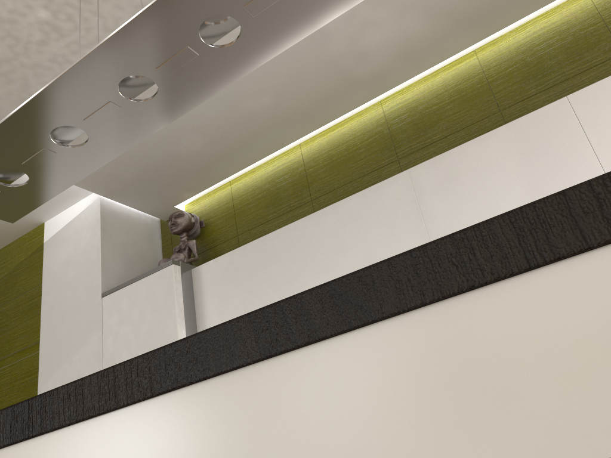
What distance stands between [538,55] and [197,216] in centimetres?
203

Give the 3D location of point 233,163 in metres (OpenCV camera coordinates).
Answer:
(-0.41, -0.38, 3.02)

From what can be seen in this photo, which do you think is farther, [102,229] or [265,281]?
[102,229]

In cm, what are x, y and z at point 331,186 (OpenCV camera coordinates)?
(14, -22, 283)

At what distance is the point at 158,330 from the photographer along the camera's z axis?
101 inches

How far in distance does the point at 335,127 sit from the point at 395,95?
1.22 feet

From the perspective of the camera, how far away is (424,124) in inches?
103

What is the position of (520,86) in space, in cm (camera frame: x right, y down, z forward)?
(98, -65, 241)

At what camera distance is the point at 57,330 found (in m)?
2.99

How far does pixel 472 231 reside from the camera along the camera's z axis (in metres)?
0.46

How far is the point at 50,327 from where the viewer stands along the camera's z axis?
3039mm

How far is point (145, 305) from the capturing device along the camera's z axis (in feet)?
8.74

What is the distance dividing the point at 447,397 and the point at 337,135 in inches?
101

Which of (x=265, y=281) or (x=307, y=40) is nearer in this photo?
(x=307, y=40)

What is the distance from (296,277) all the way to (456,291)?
1.94 m

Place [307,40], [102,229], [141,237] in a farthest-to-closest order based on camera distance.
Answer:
[141,237]
[102,229]
[307,40]

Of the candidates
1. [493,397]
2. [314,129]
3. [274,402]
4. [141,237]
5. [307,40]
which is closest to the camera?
[493,397]

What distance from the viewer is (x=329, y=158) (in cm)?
289

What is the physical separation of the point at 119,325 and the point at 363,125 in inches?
64.9

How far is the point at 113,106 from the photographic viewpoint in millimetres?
1463

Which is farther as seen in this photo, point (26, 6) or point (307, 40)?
point (307, 40)

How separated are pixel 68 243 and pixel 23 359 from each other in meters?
0.71

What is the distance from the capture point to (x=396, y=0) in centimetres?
218
